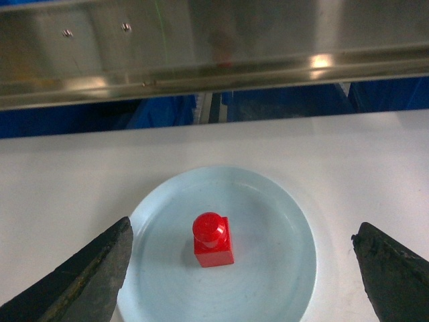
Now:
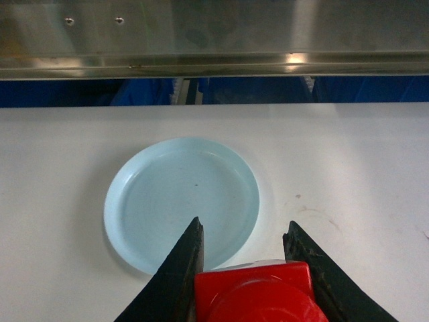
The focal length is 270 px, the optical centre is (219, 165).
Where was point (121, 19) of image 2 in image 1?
[128, 27]
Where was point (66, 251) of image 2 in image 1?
hidden
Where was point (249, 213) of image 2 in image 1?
[301, 267]
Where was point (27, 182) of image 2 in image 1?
[29, 227]
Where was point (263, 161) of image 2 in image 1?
[312, 191]
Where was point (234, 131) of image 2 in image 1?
[272, 154]
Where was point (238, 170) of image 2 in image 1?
[282, 206]
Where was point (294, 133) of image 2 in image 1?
[348, 152]
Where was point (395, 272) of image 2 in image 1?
out of view
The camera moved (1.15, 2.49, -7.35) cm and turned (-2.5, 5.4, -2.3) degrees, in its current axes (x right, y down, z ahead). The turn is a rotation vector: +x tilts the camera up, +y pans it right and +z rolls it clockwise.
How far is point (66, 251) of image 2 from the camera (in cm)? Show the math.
Match in image 1: hidden, so can't triangulate
Depth ≈ 30.4 cm
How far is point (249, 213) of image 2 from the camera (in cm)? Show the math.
Match in image 1: (301, 267)
Lens distortion: small
Without the rotation = (301, 267) rotated by (2.5, -5.4, 2.3) degrees = (269, 254)
Disparity in y = 254 − 213 = 41 px
Pixels from centre = 254 − 165 = 89 px
Depth = (focal length × move down − pixels from centre × move ahead) ÷ disparity = (270 × 2.49 − 89 × (-7.35)) ÷ 41 = (672.3 − (-654.15)) ÷ 41 = 1326.45 ÷ 41 = 32.4 cm
